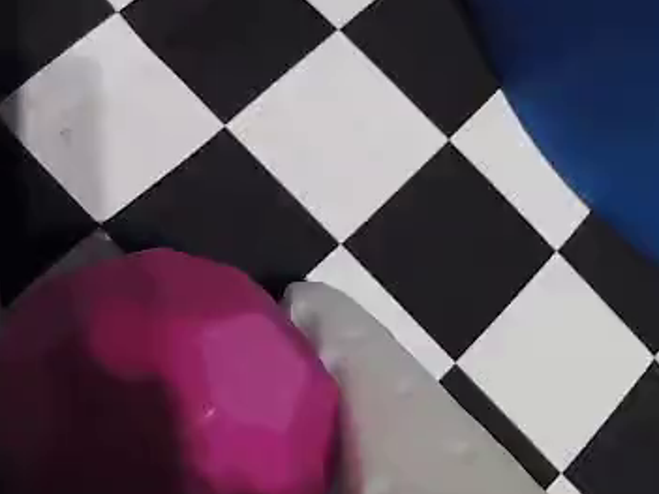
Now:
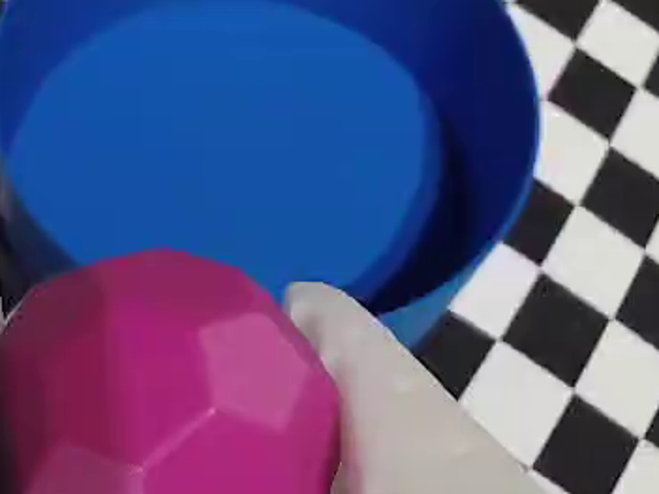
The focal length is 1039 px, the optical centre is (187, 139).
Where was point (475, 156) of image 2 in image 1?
out of view
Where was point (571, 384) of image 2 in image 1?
out of view
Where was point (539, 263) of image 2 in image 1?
out of view
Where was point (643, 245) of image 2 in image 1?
out of view
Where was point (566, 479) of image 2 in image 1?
out of view
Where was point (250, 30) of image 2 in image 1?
out of view
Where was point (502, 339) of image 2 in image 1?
out of view
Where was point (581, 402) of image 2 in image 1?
out of view
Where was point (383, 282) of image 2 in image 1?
out of view
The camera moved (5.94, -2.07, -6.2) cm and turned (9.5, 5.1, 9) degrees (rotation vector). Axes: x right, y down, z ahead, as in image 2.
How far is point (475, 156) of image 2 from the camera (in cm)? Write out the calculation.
Same point in image 1: out of view, so can't triangulate
Depth ≈ 20.8 cm
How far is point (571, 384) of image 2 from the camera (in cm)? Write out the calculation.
Same point in image 1: out of view, so can't triangulate
Depth ≈ 19.2 cm
